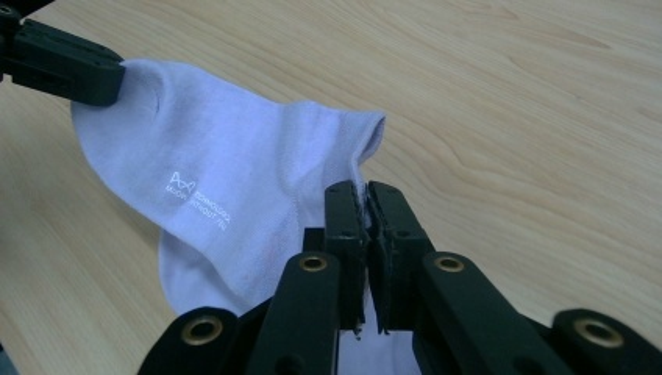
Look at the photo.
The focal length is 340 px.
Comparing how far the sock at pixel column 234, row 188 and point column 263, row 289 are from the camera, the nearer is point column 263, row 289.
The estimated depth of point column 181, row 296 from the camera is 187 millimetres.
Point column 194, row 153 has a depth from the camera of 169 millimetres.
